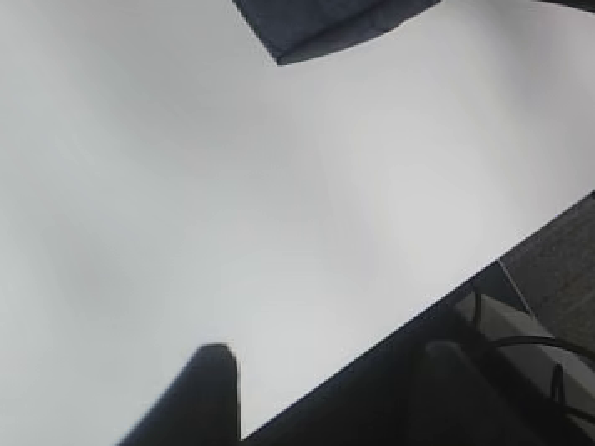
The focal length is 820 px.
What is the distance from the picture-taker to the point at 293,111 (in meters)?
0.41

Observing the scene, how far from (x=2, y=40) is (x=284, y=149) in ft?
0.46

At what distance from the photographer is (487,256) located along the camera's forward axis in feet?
1.46

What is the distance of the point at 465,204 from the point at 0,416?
0.25 m

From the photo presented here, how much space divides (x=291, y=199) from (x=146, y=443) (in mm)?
327

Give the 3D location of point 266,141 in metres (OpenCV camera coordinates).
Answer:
(-0.015, -0.041, 0.410)

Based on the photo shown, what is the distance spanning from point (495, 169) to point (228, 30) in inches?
6.35

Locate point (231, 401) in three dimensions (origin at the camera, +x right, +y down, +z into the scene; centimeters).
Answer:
(-0.8, 2.2, 10.4)

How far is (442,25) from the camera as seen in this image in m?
0.43

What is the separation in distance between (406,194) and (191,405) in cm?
34.2

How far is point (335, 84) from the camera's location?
0.42 m

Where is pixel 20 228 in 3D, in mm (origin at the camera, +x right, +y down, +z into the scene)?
(-128, 2, 384)

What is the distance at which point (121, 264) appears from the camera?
39.6 cm

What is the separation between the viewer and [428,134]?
0.43m

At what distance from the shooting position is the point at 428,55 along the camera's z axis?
0.43m

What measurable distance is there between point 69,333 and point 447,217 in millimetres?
200

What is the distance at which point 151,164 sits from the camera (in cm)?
39.7

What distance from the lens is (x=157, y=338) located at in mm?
403
